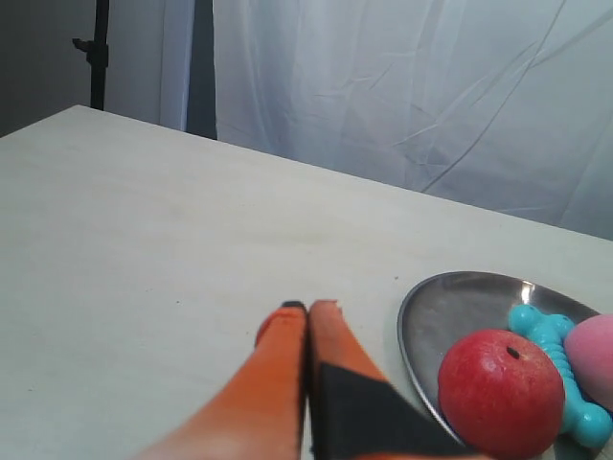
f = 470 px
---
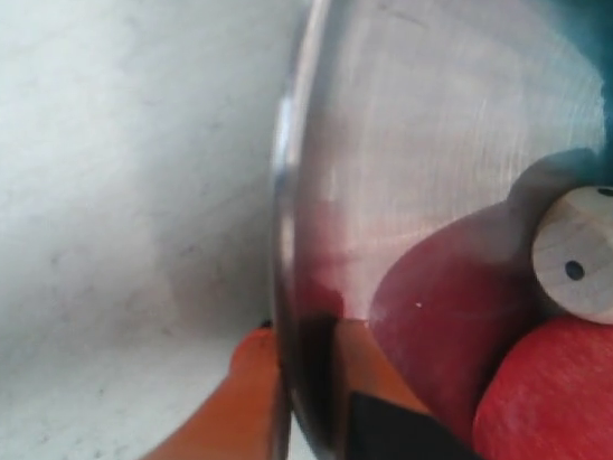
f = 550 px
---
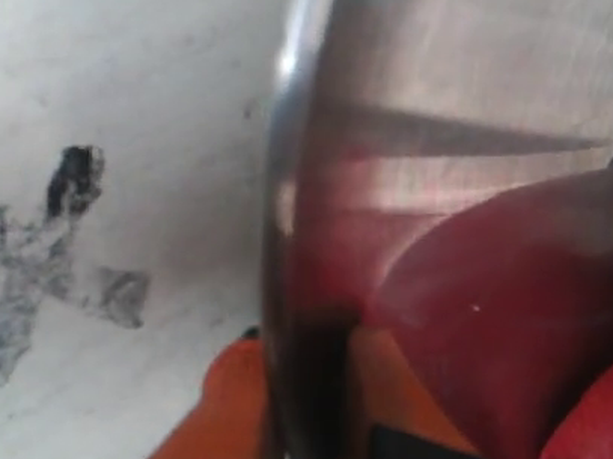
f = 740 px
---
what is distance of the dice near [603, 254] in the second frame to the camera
14.1 cm
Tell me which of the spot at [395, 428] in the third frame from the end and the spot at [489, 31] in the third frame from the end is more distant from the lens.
The spot at [489, 31] in the third frame from the end
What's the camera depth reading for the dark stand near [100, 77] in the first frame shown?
85.3 cm
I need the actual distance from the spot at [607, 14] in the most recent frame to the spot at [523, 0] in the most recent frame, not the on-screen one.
1.9 cm
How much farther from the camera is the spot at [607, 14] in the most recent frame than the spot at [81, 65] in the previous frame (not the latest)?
4.3 cm
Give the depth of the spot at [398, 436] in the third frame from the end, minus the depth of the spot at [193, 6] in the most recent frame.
-4.4 cm
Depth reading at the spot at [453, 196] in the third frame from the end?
93.6 cm
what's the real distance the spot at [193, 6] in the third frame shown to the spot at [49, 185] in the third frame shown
3.4 cm
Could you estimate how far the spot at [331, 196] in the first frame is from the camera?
66.7 cm
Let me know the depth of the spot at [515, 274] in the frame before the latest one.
15.9 cm
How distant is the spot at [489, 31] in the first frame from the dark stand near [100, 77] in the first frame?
67.7 cm
